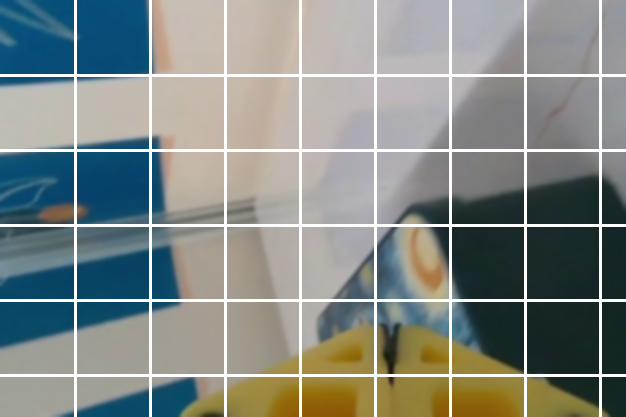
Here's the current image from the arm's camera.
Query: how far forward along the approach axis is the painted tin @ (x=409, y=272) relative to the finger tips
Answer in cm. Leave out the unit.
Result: 7.4
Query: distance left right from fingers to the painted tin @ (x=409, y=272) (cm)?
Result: right 0.5
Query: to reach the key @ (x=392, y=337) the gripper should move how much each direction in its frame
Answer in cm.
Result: left 0.0 / up 1.0 / back 0.6
